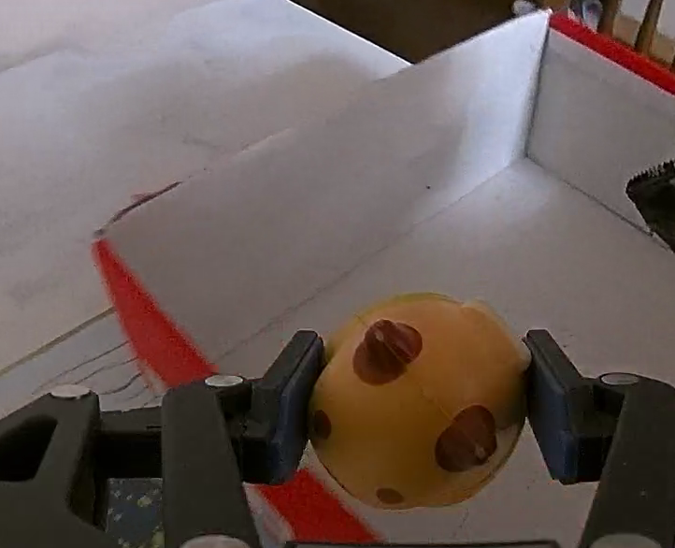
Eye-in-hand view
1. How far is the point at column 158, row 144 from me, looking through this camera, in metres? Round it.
0.46 metres
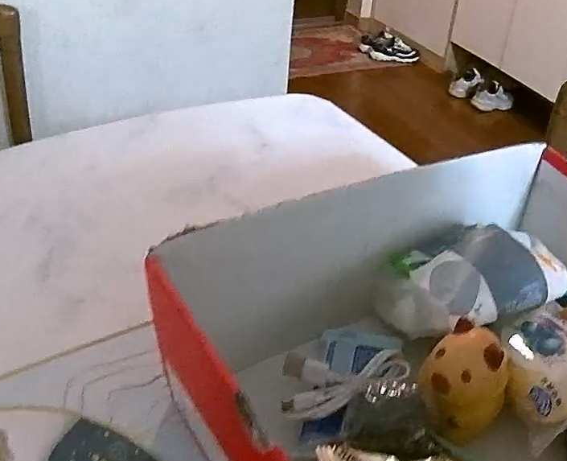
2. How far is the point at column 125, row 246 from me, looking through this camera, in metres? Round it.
0.45 metres
